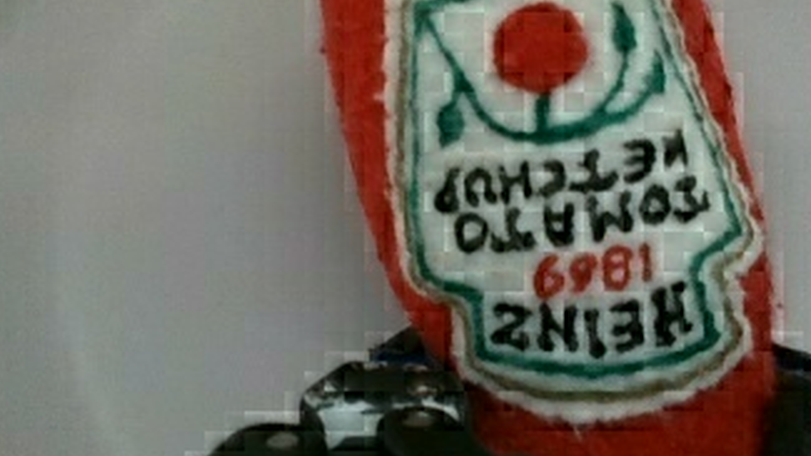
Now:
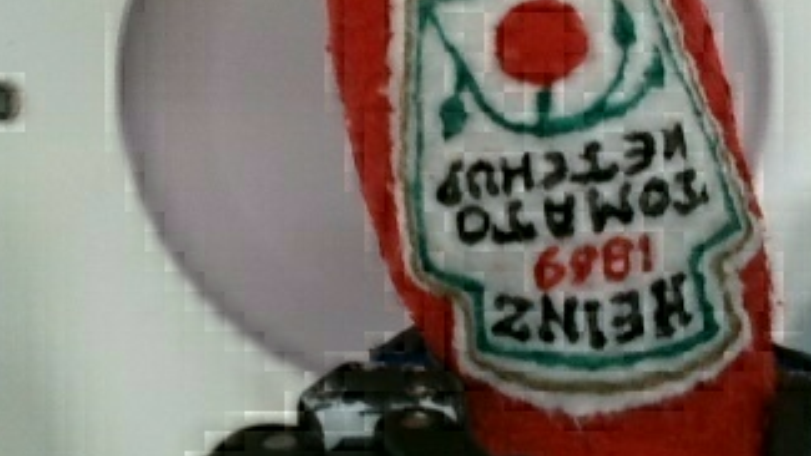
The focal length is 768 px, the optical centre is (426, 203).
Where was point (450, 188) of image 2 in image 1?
moved
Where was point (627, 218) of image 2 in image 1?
moved
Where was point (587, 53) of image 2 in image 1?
moved
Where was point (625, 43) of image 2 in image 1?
moved
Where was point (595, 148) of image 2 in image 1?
moved
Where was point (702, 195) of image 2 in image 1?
moved
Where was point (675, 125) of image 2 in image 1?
moved
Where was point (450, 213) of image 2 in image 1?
moved
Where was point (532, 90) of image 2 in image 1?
moved
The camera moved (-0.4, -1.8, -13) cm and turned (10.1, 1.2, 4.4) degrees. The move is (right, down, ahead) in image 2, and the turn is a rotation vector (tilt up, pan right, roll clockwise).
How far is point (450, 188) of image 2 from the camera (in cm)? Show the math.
Same point in image 1: it moved, so can't triangulate
Depth ≈ 13.9 cm
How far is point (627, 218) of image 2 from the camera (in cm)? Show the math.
Same point in image 1: it moved, so can't triangulate
Depth ≈ 13.6 cm
